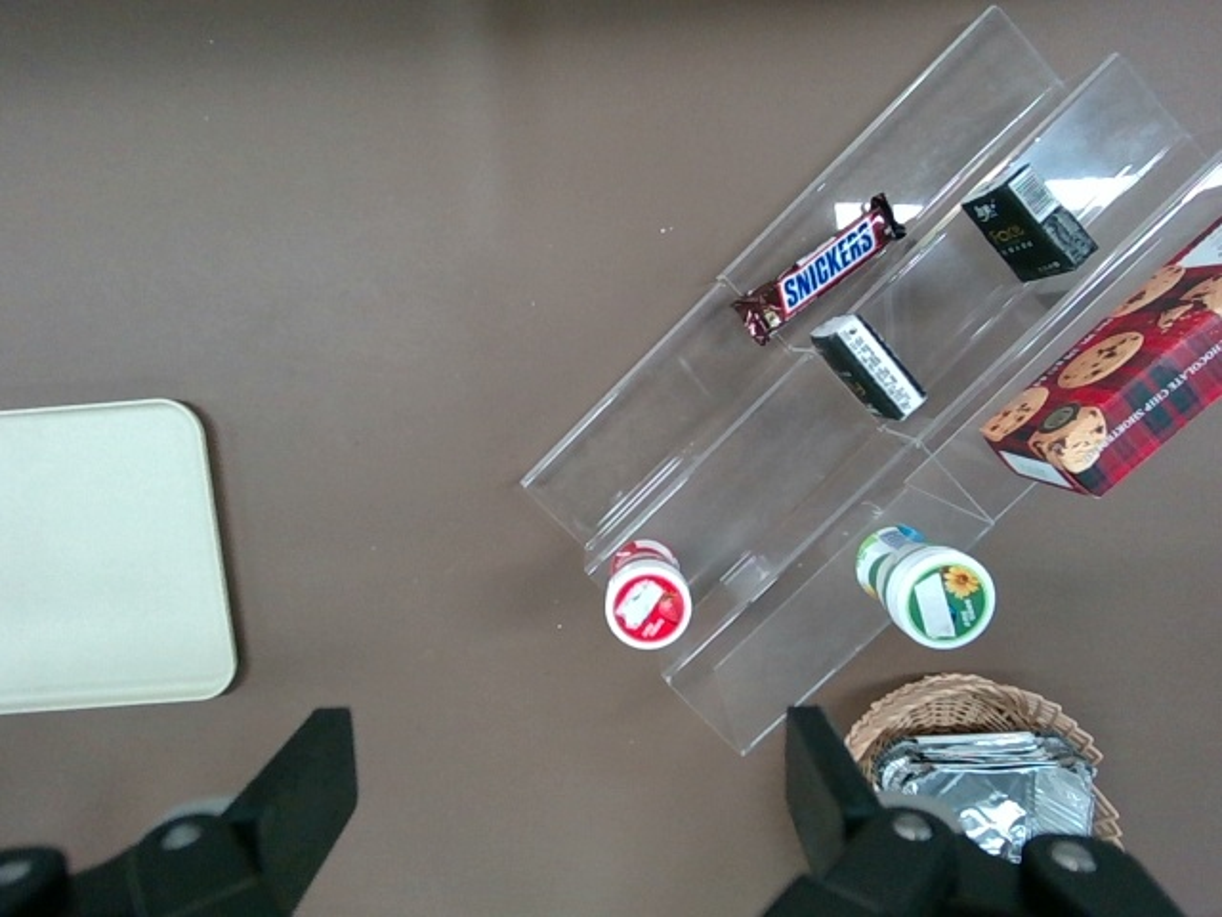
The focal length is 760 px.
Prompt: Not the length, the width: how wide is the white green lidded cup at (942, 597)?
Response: 0.048 m

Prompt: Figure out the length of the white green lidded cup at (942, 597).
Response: 0.077 m

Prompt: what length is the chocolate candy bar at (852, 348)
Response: 0.074 m

